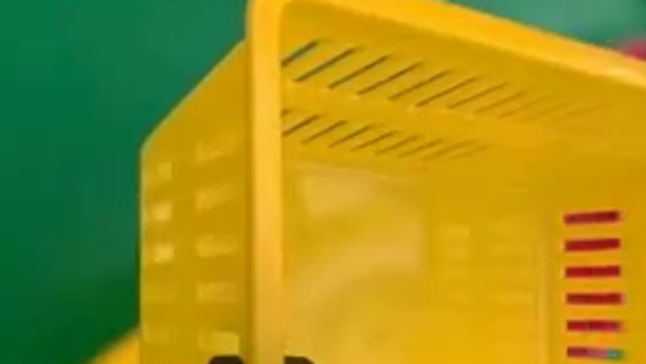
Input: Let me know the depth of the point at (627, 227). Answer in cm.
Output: 20.3 centimeters from the camera.
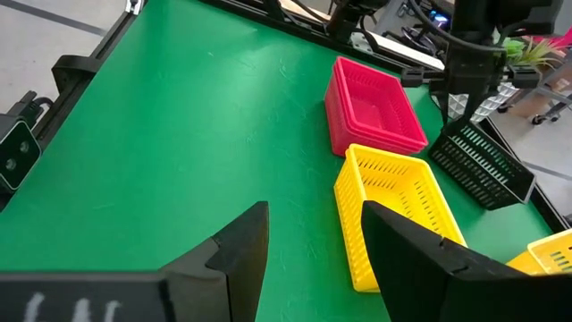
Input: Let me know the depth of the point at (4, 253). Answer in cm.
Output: 19.7 centimeters from the camera.
